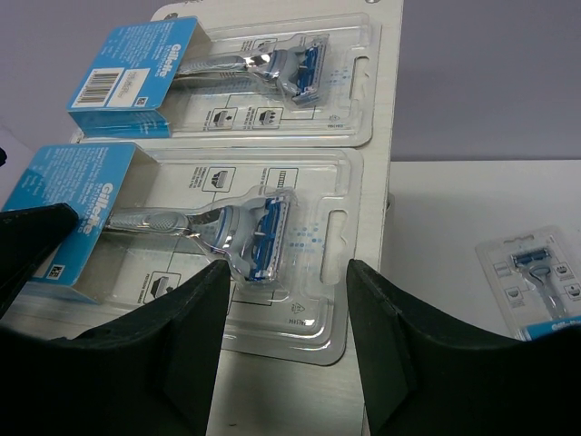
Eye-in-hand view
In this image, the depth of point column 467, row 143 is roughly 51.8 cm.
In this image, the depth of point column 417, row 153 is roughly 55.7 cm.
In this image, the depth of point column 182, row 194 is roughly 19.0 cm.
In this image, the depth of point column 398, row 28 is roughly 21.6 cm.
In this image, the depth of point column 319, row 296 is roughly 15.1 cm.
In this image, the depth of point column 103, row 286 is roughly 17.1 cm.
